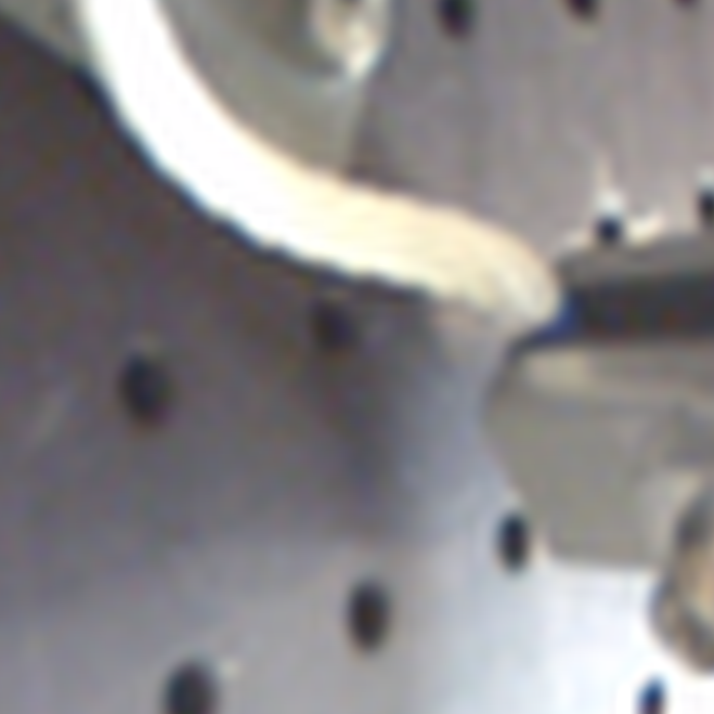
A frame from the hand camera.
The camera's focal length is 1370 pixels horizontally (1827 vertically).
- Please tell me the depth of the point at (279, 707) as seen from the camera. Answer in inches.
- Roughly 5.6 inches.
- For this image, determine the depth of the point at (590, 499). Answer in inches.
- Roughly 5.5 inches.
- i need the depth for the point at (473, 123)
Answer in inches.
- Roughly 6.4 inches.
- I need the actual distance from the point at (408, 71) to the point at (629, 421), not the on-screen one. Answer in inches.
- Roughly 1.8 inches.
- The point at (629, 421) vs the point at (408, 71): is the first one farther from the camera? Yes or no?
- No.
